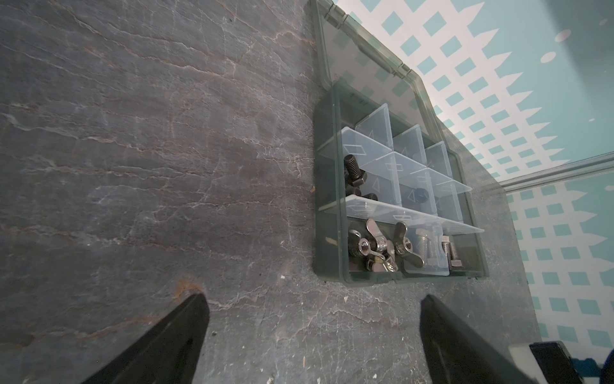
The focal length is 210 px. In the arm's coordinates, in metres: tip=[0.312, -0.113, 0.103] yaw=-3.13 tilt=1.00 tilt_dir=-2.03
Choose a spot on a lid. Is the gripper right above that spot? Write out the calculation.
Lid: at (355, 59)
Where the gripper would land: (237, 296)
Offset right in the picture ~ 0.157 m
Offset up in the picture ~ 0.334 m
Picture right, in the arm's axes = (cos(yaw), sin(yaw)) = (cos(-3.13), sin(-3.13)) = (-1.000, -0.012)
Picture up, in the arm's axes = (-sin(yaw), cos(yaw)) = (0.012, -1.000)
Move = offset right * picture right + offset up * picture up = 0.157 * (-1.000, -0.012) + 0.334 * (0.012, -1.000) = (-0.153, -0.336) m
New position = tip + move = (0.312, -0.113) + (-0.153, -0.336) = (0.159, -0.449) m
Distance to move = sqrt((-0.153)**2 + (-0.336)**2) = 0.369 m
Lined up (within 0.02 m)? 0.369 >= 0.02, so no
